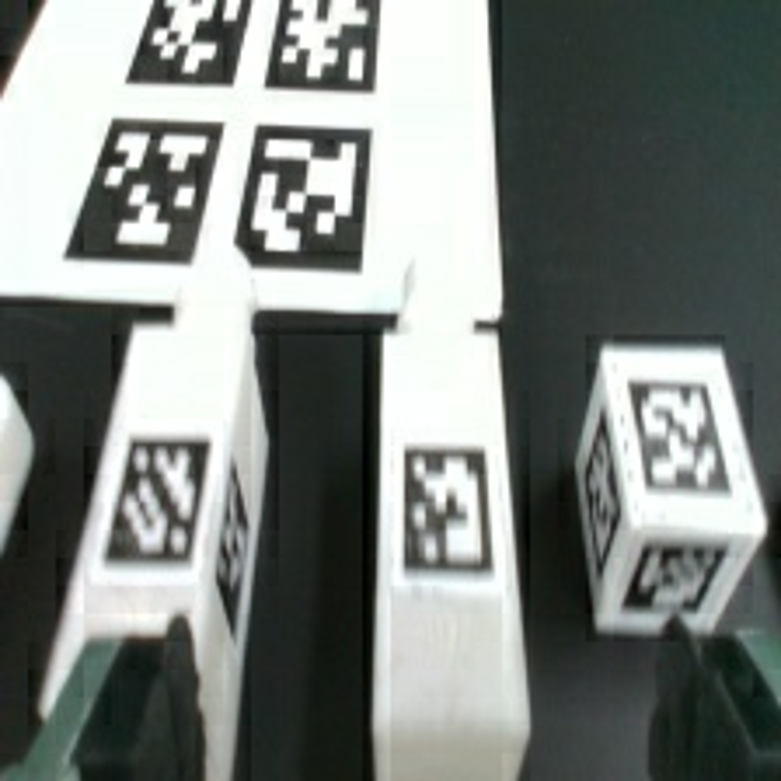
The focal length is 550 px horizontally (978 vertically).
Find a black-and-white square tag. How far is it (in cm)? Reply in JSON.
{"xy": [305, 196], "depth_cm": 21.2}
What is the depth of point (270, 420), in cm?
17.3
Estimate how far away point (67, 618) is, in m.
0.117
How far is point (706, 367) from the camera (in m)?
0.141
